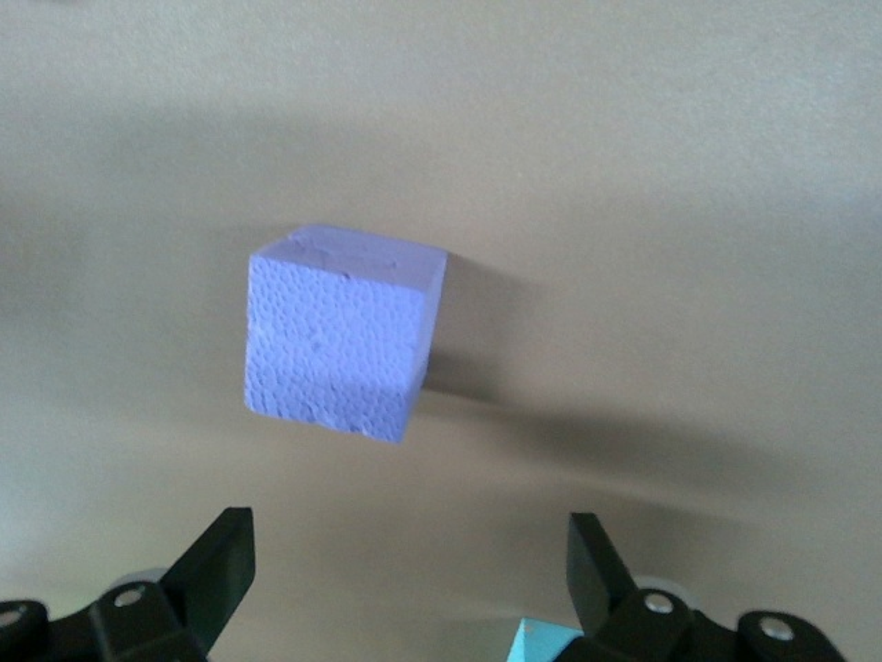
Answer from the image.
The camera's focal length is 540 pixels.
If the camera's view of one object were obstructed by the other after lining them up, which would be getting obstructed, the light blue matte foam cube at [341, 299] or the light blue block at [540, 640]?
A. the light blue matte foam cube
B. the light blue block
B
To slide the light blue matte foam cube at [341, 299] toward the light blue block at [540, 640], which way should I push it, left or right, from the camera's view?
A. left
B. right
B
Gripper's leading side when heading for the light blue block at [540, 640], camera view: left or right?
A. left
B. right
B
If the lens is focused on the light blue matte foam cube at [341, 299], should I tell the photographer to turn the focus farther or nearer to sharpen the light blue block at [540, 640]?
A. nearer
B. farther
B
